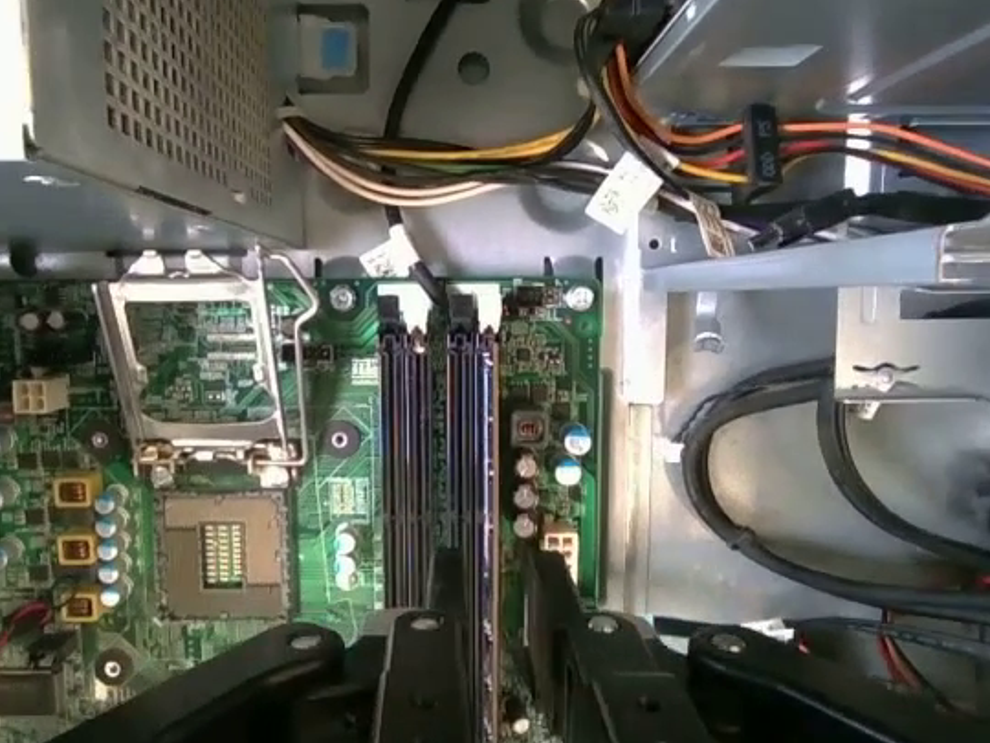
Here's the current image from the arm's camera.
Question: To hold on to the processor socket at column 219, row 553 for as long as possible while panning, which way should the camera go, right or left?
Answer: Left

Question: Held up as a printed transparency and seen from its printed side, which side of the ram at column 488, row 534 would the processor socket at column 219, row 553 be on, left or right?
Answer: Left

